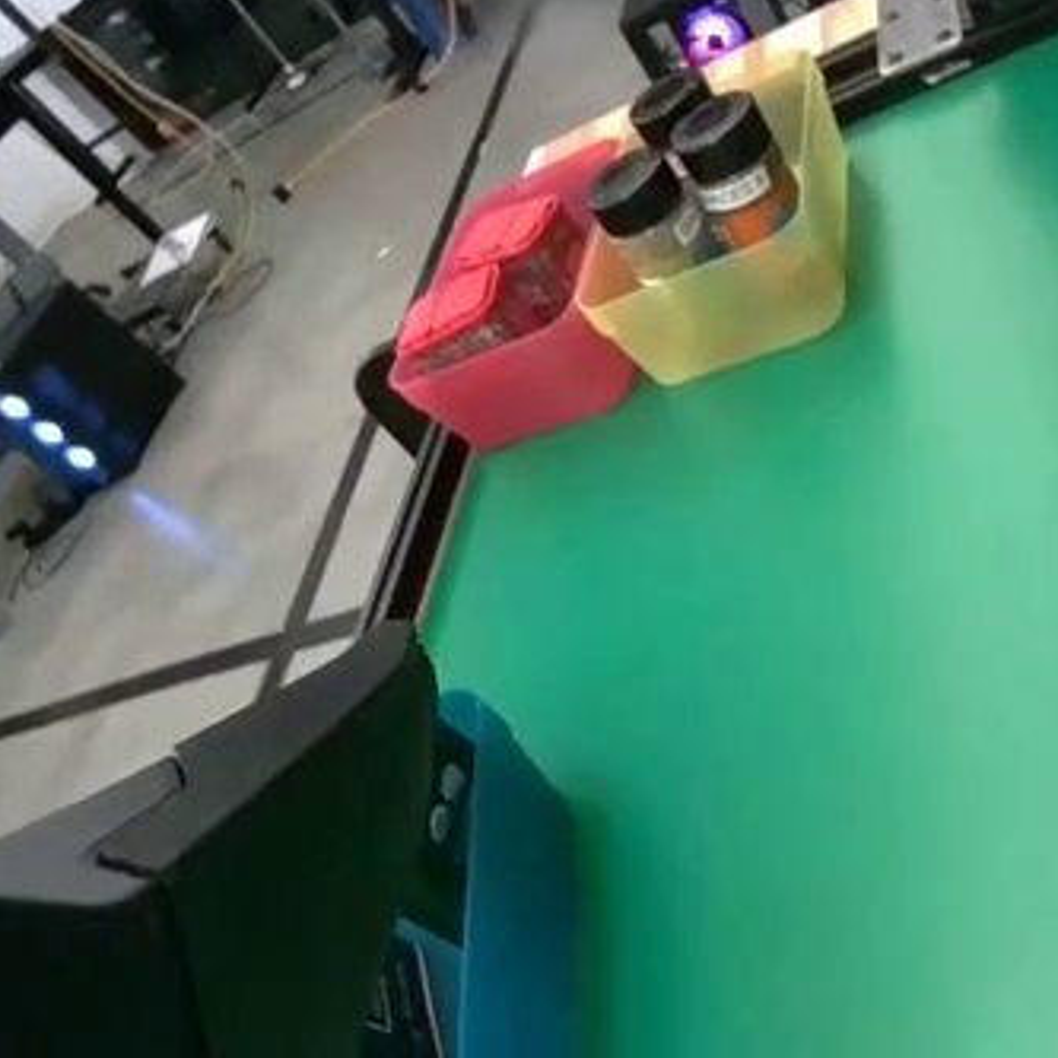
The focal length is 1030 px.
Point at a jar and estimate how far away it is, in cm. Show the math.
Location: (725, 147)
Edges: (705, 106), (770, 236)
Size in pixels = sqrt((770 - 705)^2 + (236 - 106)^2) = 145 px
True size ≈ 6.8 cm
Distance from the camera = focal length * true size / size in pixels = 1030 * 6.8 / 145 = 48.3 cm
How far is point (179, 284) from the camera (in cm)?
377.2
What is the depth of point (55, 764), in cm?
235.1
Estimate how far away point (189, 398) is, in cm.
341.7
